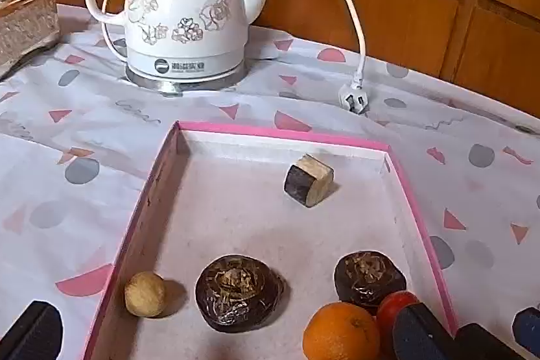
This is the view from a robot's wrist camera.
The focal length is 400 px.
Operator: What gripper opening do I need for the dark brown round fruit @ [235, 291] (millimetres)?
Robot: about 44 millimetres
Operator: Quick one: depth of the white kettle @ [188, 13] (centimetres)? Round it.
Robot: about 38 centimetres
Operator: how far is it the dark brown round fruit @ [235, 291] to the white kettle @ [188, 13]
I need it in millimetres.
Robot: about 300 millimetres
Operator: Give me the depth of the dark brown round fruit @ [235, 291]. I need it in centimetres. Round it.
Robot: about 20 centimetres
